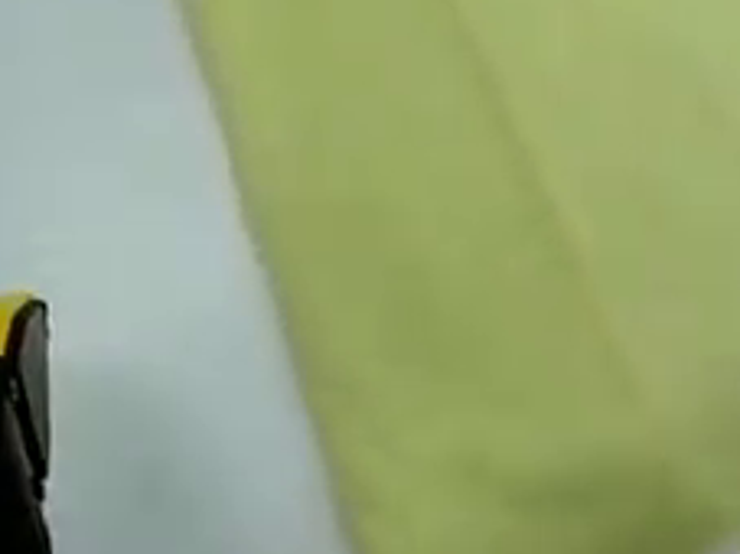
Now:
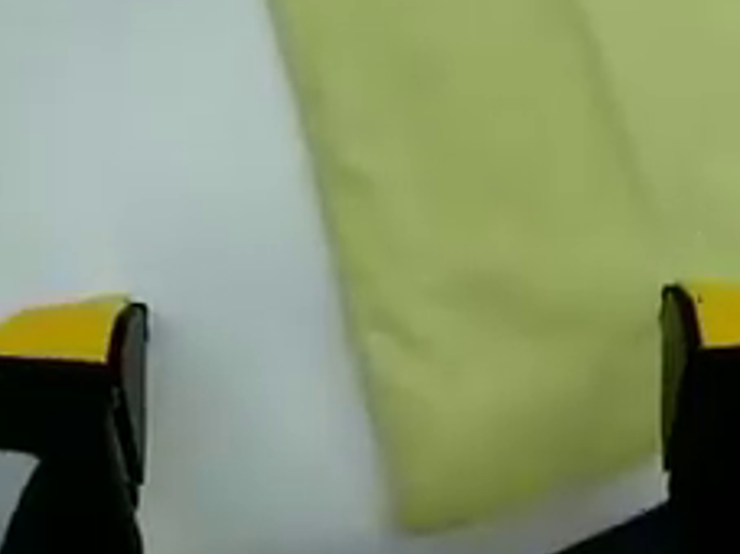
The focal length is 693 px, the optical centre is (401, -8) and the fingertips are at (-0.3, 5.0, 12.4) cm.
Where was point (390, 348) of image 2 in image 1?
[382, 524]
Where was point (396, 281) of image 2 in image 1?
[386, 472]
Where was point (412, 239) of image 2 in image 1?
[400, 434]
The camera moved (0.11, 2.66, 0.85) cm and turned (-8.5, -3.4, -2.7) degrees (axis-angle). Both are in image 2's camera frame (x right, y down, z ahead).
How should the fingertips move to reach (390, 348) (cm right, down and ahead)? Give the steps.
Match in image 1: (382, 524)
Lens distortion: too large to triangulate
Estimated depth ≈ 12.7 cm
Right of the camera ≈ -0.2 cm
Down from the camera ≈ 7.2 cm
From the fingertips = (right, down, depth) − fingertips = (-0.2, 7.2, 12.7) − (-0.3, 5.0, 12.4) = (0.1, 2.2, 0.3) cm
If I closed now, would that point be between the fingertips? no
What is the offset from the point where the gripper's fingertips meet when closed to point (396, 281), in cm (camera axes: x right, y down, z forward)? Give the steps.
Match in image 1: (386, 472)
Lens distortion: too large to triangulate
Estimated depth ≈ 13.4 cm
Right of the camera ≈ -0.1 cm
Down from the camera ≈ 6.0 cm
From the fingertips = (right, down, depth) − fingertips = (-0.1, 6.0, 13.4) − (-0.3, 5.0, 12.4) = (0.2, 1.0, 1.0) cm
If I closed now, would that point be between the fingertips? maybe
